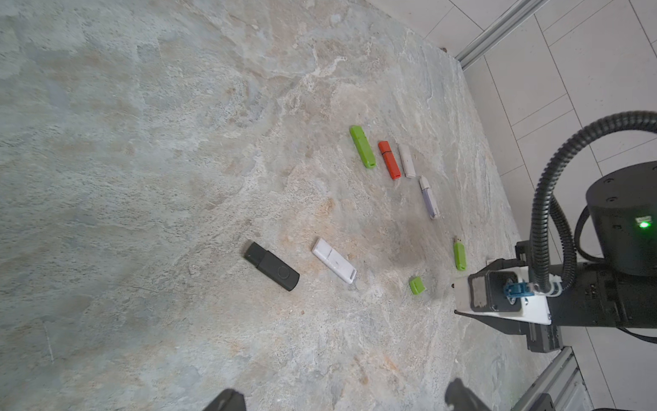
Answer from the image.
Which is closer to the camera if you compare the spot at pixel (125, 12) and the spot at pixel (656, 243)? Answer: The spot at pixel (656, 243) is nearer the lens.
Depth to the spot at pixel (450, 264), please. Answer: It's 0.426 m away.
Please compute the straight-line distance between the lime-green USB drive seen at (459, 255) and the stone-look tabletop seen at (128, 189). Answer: 0.423 m
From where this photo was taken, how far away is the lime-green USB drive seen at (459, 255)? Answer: That's 0.437 m.
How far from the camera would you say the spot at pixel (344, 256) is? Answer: 0.312 m.
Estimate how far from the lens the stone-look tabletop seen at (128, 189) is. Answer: It's roughly 0.220 m from the lens.
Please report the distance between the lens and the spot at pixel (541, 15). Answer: Approximately 0.666 m.
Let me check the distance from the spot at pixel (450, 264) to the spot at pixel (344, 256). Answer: Best guess: 0.211 m.
